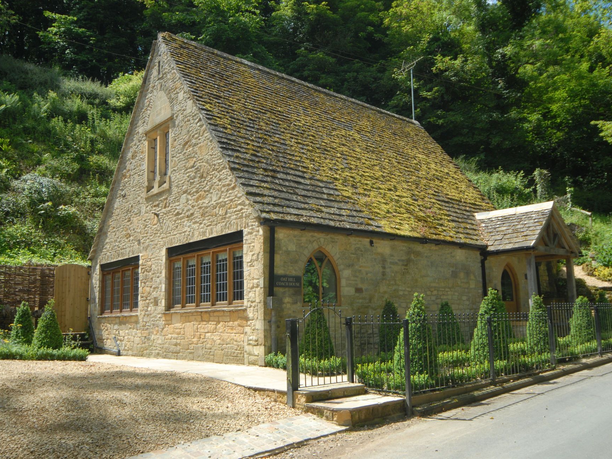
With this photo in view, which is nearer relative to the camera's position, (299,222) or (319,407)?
(319,407)

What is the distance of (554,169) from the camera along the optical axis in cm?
3706

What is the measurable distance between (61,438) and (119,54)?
37501mm

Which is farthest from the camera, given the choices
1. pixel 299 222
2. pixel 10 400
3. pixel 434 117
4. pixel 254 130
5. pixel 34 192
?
pixel 434 117

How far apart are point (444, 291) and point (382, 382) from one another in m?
7.23

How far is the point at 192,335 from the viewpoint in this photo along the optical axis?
1342 cm

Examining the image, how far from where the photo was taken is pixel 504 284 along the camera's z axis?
18.3 m

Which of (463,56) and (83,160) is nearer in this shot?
(83,160)

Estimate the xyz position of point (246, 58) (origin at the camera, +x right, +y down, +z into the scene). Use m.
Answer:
(-3.85, -11.05, 33.22)

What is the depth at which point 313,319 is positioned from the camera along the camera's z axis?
10.7 m

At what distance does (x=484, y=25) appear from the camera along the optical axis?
37.1 metres

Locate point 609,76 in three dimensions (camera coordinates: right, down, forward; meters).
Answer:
(21.16, -10.68, 35.87)

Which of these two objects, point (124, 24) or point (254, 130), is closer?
point (254, 130)

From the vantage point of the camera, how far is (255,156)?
13118mm

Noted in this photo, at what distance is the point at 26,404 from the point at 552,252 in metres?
15.1

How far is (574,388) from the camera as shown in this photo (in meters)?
10.1

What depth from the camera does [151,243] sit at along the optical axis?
15.6 metres

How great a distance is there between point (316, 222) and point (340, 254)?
129 cm

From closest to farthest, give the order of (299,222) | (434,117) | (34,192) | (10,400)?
(10,400) < (299,222) < (34,192) < (434,117)

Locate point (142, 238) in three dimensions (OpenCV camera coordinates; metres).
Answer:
(-5.13, 0.29, 16.13)

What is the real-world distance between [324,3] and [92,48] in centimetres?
1748

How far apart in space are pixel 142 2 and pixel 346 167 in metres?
30.8

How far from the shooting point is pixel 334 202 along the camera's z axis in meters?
13.5
